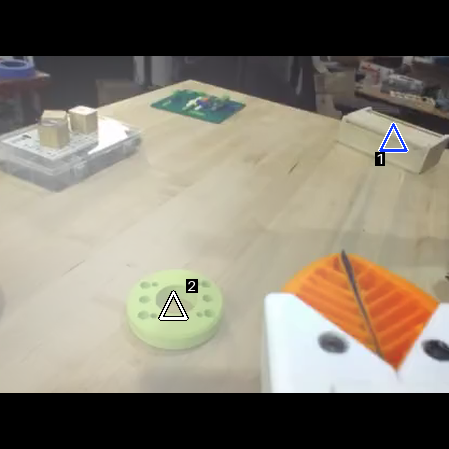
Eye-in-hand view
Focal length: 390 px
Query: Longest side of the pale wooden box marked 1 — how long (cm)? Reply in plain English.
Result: Somewhere around 20.0cm.
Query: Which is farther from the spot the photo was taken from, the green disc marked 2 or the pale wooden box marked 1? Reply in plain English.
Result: That would be the pale wooden box.
